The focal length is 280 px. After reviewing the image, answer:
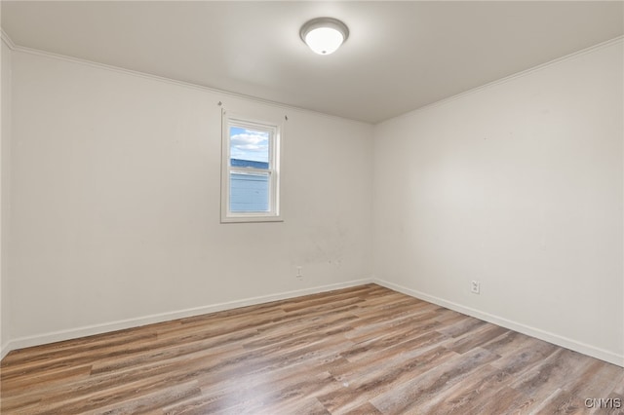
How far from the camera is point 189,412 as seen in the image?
5.46 feet

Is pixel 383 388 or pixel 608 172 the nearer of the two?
pixel 383 388

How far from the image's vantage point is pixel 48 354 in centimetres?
231

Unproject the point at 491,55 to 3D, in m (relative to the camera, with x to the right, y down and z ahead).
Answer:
(1.57, -1.33, 2.47)

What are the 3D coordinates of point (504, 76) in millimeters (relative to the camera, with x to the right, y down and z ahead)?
(1943, -1323, 2854)

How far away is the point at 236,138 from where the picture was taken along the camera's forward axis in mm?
3477

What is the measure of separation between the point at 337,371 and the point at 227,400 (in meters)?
0.79

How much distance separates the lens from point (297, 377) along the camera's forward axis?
2.01m

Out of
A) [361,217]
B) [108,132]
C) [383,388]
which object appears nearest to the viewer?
[383,388]

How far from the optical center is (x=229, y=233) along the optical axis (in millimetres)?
3350

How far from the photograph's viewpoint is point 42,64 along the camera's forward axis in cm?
246

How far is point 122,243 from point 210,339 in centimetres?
129

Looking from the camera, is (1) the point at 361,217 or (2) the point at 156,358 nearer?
(2) the point at 156,358

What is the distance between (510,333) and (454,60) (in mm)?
2644

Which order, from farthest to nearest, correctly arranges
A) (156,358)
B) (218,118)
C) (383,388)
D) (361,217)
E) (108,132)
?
(361,217) > (218,118) > (108,132) > (156,358) > (383,388)

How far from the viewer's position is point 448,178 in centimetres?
348

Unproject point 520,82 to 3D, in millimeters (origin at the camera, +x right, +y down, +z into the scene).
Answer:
(2052, -1235, 2787)

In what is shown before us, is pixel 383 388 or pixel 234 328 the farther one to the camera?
pixel 234 328

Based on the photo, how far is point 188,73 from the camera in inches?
112

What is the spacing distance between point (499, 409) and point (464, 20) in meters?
2.58

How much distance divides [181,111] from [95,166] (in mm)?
992

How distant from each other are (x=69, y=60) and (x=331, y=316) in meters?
3.55

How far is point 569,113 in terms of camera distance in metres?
2.48
